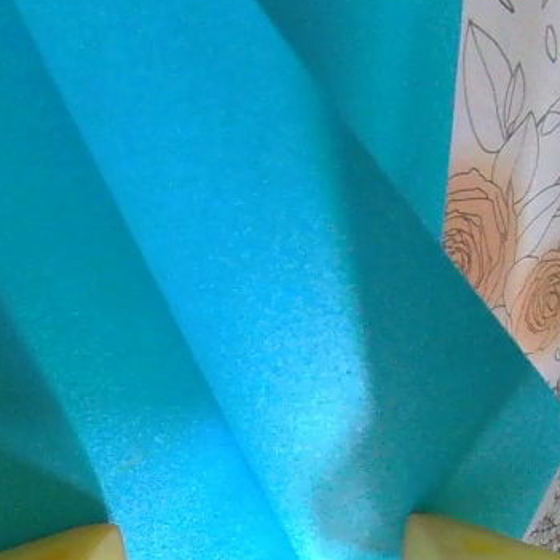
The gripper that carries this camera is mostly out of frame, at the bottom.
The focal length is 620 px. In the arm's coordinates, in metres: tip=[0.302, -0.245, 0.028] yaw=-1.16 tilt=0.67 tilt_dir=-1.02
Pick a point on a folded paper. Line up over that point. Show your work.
Folded paper: pixel (260, 257)
Going straight down, the gripper lands at: (228, 520)
Error right in the image ~ 0.007 m
Error up in the image ~ 0.043 m
Image right, in the arm's axes = (cos(yaw), sin(yaw)) = (cos(-1.16), sin(-1.16)) = (0.399, -0.917)
Image up, in the arm's axes = (-sin(yaw), cos(yaw)) = (0.917, 0.399)
Move = error right * image right + error up * image up = 0.007 * (0.399, -0.917) + 0.043 * (0.917, 0.399) = (0.042, 0.011) m
New position = tip + move = (0.302, -0.245) + (0.042, 0.011) = (0.344, -0.234) m
Length of the move = sqrt(0.042**2 + 0.011**2) = 0.043 m
Already lined up (within 0.02 m)? 0.043 >= 0.02, so no
